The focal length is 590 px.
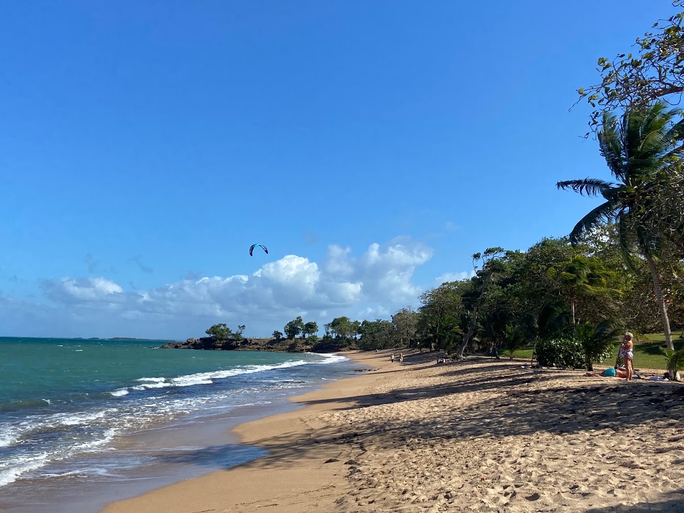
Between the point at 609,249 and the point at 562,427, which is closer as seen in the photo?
the point at 562,427

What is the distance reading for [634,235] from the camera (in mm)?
19879

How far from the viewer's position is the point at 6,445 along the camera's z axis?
45.0 feet

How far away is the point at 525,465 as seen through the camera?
7.52 metres

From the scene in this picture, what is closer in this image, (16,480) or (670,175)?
(16,480)

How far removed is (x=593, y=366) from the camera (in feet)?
77.9

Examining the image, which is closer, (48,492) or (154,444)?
(48,492)

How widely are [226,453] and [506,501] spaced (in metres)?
7.92

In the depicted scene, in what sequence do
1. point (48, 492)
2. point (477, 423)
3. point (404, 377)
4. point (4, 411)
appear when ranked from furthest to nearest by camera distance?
point (404, 377)
point (4, 411)
point (477, 423)
point (48, 492)

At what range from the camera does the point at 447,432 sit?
37.7 feet

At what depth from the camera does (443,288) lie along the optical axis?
58709mm

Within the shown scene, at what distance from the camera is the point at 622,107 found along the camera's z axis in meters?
11.7

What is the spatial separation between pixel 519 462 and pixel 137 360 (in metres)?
67.5

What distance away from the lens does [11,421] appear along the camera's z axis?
1799 centimetres

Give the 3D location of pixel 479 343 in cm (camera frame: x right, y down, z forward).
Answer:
(1300, 833, 5476)

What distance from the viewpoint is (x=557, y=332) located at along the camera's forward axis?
26.2 meters

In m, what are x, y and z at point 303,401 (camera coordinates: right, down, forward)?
(-1.53, 5.87, 23.42)

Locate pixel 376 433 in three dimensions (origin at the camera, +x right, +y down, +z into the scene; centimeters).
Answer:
(77, 391, 1265)

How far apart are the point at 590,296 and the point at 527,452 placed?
2298 cm

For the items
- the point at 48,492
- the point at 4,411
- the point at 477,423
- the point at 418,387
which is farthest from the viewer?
the point at 418,387

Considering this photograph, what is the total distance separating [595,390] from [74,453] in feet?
38.5

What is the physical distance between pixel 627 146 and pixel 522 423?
1283cm

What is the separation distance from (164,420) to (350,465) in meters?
10.2
